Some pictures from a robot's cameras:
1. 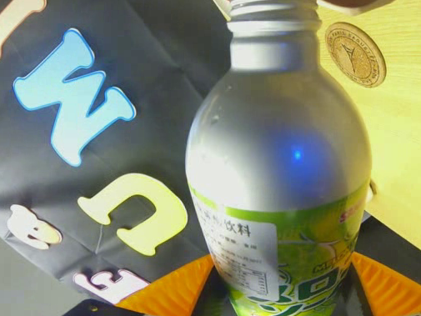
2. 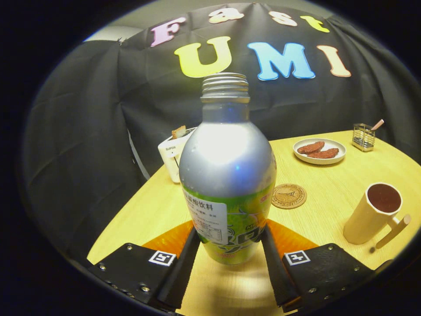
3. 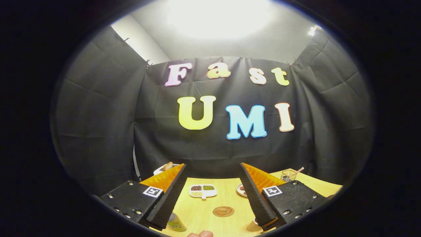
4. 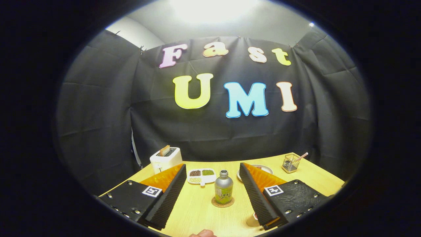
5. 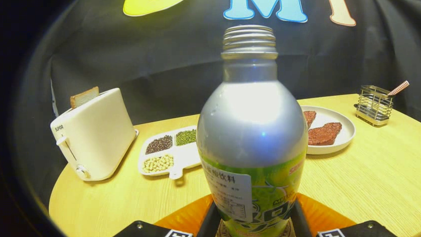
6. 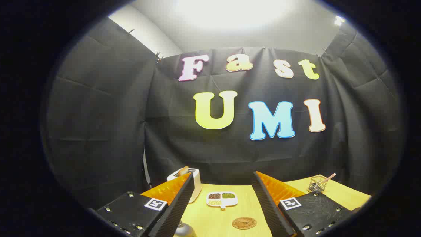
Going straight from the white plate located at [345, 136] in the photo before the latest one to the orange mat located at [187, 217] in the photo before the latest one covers 12.4 inches.
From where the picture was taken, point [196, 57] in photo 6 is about 39.4 inches away.
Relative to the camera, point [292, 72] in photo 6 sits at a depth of 31.3 inches.
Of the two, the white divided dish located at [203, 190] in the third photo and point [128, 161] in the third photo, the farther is point [128, 161] in the third photo.
